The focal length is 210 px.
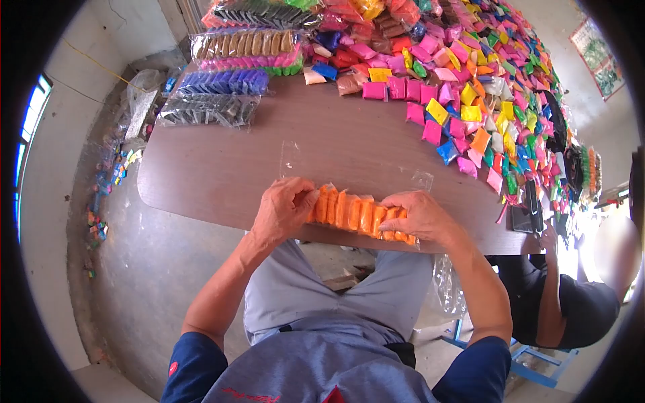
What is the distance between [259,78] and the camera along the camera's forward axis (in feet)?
1.307

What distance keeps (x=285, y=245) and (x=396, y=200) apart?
1.066 feet

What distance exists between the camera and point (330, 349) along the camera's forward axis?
299 millimetres

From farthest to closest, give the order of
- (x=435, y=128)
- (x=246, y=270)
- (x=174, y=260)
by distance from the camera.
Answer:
(x=174, y=260) → (x=435, y=128) → (x=246, y=270)

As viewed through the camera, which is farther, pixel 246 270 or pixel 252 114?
pixel 252 114

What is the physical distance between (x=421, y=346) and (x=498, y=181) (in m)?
1.065

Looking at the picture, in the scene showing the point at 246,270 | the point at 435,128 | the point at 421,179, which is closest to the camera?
the point at 246,270

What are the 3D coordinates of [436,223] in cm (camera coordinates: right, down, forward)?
(15.9, 3.9, 28.7)

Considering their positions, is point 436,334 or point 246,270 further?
point 436,334

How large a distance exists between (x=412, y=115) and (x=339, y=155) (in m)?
0.216

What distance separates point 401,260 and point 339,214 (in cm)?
30.4

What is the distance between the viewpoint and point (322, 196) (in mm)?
346

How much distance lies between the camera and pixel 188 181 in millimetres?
375

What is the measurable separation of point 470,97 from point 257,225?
0.600 metres

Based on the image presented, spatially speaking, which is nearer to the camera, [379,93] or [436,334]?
[379,93]

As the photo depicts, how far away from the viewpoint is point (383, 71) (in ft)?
1.409

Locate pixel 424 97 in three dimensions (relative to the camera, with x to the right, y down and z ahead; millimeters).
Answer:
(240, -264, 454)

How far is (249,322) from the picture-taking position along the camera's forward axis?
421 mm

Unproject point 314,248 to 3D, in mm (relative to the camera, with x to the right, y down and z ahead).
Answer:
(-92, 255, 1028)

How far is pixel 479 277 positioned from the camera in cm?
24.6

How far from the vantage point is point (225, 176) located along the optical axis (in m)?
0.383

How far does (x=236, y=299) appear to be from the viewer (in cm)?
28.7

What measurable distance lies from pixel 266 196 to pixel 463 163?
0.446 meters
